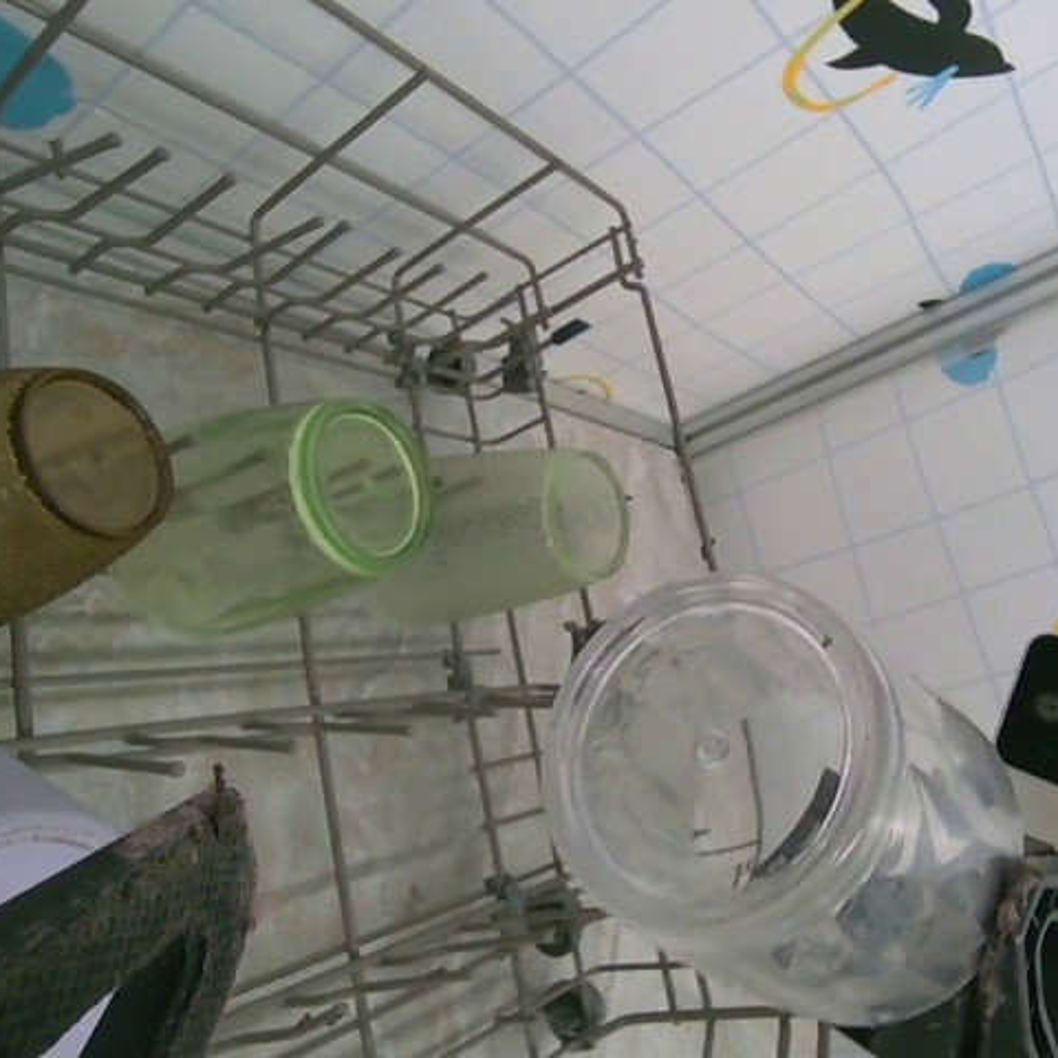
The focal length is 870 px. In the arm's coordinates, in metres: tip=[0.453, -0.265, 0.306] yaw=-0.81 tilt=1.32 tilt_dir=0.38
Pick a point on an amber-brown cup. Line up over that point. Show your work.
Amber-brown cup: pixel (42, 497)
Spot straight below the gripper: left of the image
Gap right in the image: about -0.032 m (measured parallel to the ground, though from here the point appears right of the landing spot)
Gap up in the image: about 0.104 m
Image right, in the arm's axes = (cos(yaw), sin(yaw)) = (cos(-0.81), sin(-0.81)) = (0.689, -0.724)
Image up, in the arm's axes = (-sin(yaw), cos(yaw)) = (0.724, 0.689)
Move = gap right * image right + gap up * image up = -0.032 * (0.689, -0.724) + 0.104 * (0.724, 0.689) = (0.053, 0.095) m
New position = tip + move = (0.453, -0.265) + (0.053, 0.095) = (0.506, -0.170) m
Distance to move = sqrt(0.053^2 + 0.095^2) = 0.109 m
Already lined up (within 0.02 m)? 0.109 >= 0.02, so no
